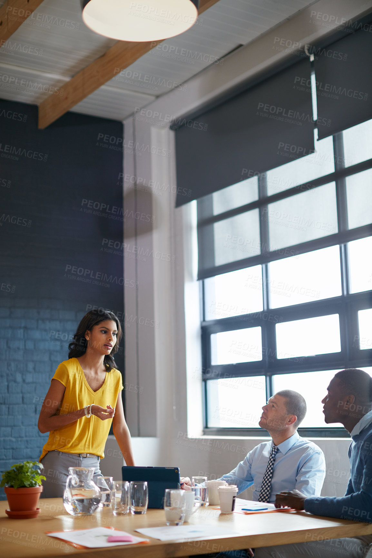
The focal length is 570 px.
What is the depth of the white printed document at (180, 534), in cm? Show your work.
Edges: (143, 534), (233, 531)
Physical span ≈ 28.2 cm
Span in pixels = √((233 − 143)² + (534 − 531)²) = 90 px
Depth = focal length × physical span ÷ span in pixels = 570 × 28.2 ÷ 90 = 178.6 cm
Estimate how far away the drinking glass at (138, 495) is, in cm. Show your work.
Edges: (138, 481), (138, 514)
Physical span ≈ 12.0 cm
Span in pixels = 514 − 481 = 33 px
Depth = focal length × physical span ÷ span in pixels = 570 × 12.0 ÷ 33 = 207.3 cm
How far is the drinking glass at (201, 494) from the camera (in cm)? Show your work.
Edges: (201, 486), (201, 505)
Physical span ≈ 7.8 cm
Span in pixels = 505 − 486 = 19 px
Depth = focal length × physical span ÷ span in pixels = 570 × 7.8 ÷ 19 = 234.0 cm
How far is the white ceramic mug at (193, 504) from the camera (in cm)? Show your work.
Edges: (190, 490), (188, 521)
Physical span ≈ 10.4 cm
Span in pixels = √((190 − 188)² + (521 − 490)²) = 31 px
Depth = focal length × physical span ÷ span in pixels = 570 × 10.4 ÷ 31 = 191.2 cm
